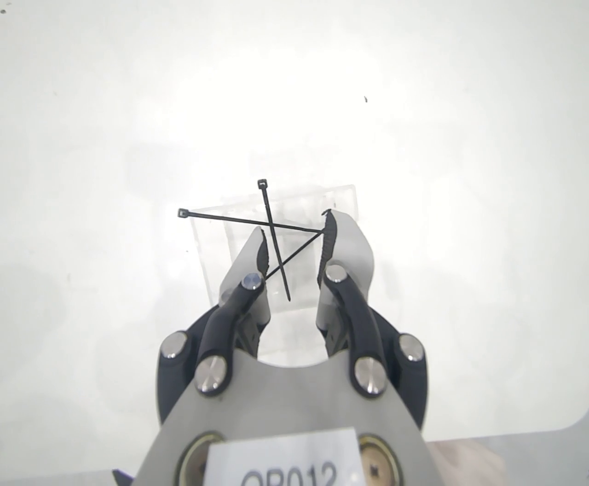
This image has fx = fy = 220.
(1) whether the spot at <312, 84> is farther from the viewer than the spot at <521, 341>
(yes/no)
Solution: no
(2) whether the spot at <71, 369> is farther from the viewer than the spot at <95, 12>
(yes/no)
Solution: yes
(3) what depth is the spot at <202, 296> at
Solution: 16.0 centimeters
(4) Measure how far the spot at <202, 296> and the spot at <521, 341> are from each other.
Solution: 27.1 centimeters
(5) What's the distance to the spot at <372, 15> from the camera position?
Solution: 13.6 centimeters
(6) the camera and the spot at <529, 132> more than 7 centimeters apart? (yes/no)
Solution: yes
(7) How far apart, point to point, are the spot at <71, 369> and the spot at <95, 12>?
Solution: 26.6 centimeters
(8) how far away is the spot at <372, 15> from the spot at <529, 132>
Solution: 13.6 centimeters
